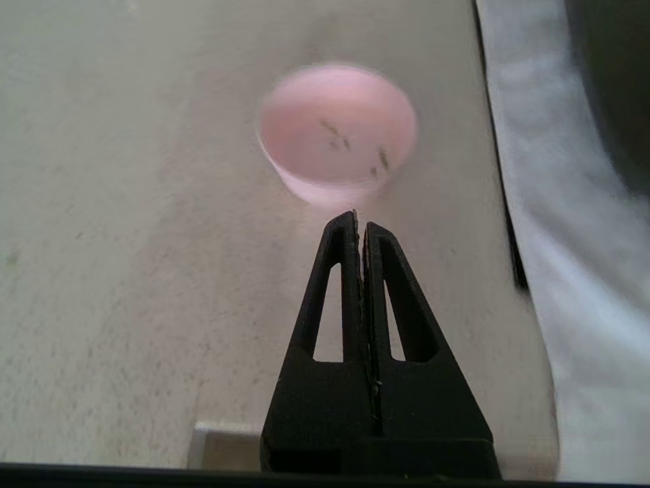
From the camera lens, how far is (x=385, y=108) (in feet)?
1.168

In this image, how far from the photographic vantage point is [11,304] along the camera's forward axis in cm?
30.1

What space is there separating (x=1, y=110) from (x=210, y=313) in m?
0.289

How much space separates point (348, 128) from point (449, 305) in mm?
171

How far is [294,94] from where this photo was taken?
0.354 m

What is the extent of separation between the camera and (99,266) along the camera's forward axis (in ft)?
1.032

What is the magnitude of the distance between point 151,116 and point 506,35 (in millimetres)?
343

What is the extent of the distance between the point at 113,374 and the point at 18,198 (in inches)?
6.89

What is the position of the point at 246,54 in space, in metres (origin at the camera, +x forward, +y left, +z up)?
(0.426, 0.077, 0.184)

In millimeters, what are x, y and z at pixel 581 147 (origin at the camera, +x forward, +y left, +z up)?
(360, -208, 78)

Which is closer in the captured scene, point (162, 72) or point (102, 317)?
point (102, 317)

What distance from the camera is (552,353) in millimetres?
288

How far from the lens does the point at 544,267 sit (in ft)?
1.023

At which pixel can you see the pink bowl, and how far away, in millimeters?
(340, 131), 375 millimeters

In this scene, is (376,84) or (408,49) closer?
(376,84)

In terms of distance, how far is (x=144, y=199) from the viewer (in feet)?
1.122

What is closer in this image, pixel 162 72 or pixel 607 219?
pixel 607 219

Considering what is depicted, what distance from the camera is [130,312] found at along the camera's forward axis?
299 millimetres
